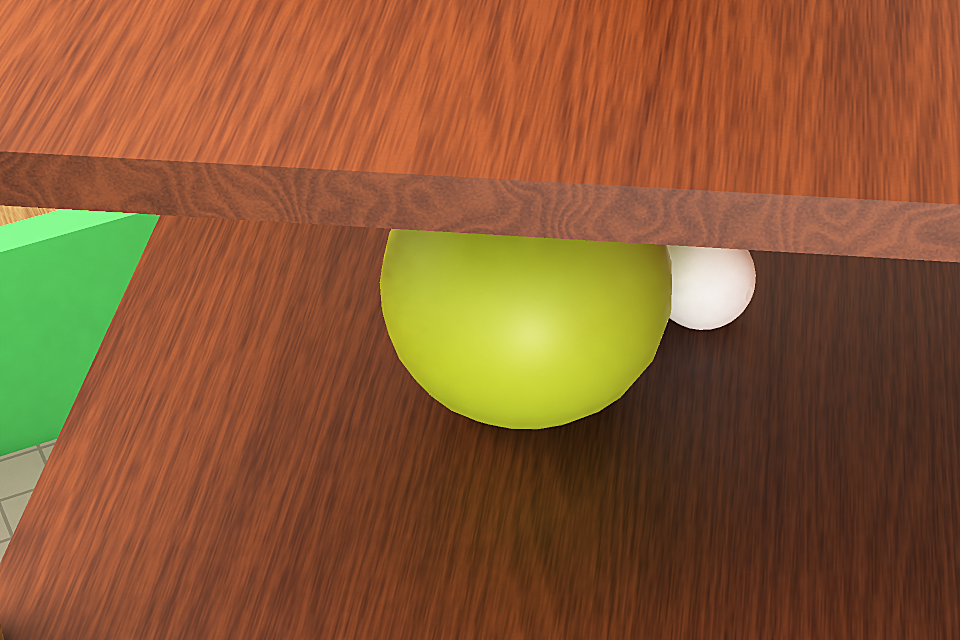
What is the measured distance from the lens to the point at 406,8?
423mm

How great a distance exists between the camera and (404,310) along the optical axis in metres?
0.506

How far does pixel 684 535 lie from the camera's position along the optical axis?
19.77 inches

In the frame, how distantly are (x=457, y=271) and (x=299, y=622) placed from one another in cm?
9.3

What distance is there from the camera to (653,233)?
0.376 m

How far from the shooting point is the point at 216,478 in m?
0.524

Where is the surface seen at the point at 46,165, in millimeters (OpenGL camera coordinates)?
(-83, 30, -387)

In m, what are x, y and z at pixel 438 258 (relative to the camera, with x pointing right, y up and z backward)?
(-0.010, 0.015, -0.497)

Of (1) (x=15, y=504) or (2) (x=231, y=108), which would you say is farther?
(1) (x=15, y=504)

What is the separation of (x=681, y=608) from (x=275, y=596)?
98mm

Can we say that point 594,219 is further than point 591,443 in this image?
No

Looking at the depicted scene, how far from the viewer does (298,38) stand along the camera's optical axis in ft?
1.362

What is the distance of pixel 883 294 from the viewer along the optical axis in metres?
0.575

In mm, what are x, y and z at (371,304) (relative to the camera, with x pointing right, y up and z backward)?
(-31, 4, -579)

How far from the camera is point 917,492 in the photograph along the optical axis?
0.511 metres

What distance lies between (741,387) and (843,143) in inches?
6.88

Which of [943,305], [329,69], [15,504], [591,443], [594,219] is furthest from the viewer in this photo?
[15,504]

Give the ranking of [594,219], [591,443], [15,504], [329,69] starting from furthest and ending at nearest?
[15,504] > [591,443] > [329,69] > [594,219]

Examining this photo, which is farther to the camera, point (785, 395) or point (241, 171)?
point (785, 395)

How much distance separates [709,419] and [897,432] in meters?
0.049

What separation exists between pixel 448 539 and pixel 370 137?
149mm

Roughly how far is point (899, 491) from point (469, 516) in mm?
109

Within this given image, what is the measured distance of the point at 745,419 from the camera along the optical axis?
535 millimetres
